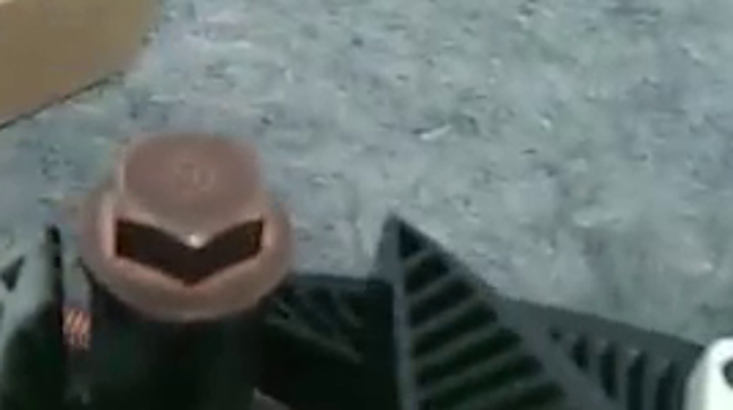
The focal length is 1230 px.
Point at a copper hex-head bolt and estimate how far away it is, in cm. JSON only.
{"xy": [184, 228], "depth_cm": 10.7}
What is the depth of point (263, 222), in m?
0.111
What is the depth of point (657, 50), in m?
0.262
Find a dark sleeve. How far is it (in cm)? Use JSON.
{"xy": [162, 389], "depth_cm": 11.5}
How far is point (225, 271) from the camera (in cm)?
11.0
